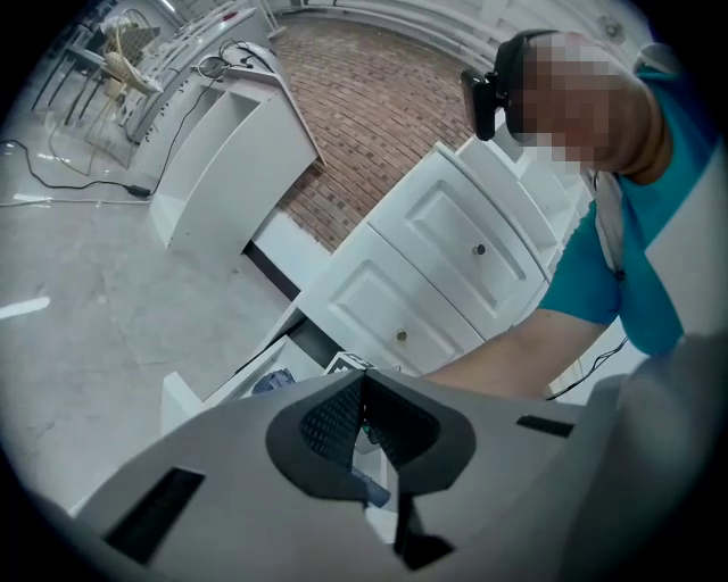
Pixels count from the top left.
[request] Give the depth of the point at (389, 363) relative to the camera. Give it in centimeters. No need to be exact.
[reply] Roughly 33 centimetres
[request] How far is the white panelled cabinet at (456, 250) to the point at (502, 214)? Give it in centimeters. No need to be exact. Write 'absent' for anything that's not in the picture.
[reply] Roughly 14 centimetres
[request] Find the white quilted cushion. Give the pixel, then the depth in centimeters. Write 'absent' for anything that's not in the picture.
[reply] absent
